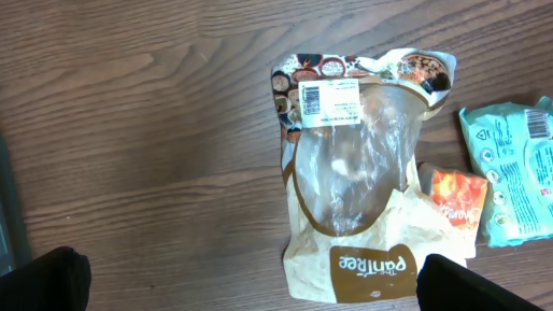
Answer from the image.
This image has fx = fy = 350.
From the camera's view, is it untrue that the white label at (328, 97) is not to the left of the teal packet at (529, 210)?
Answer: yes
In a y-up frame laid over the photo, is the y component of the offset vector from the teal packet at (529, 210) toward the white label at (328, 97) negative or positive?
Answer: positive
As a shutter curtain closes across the frame starting from the left, which is hidden last, the white label at (328, 97) or the teal packet at (529, 210)?
Answer: the teal packet
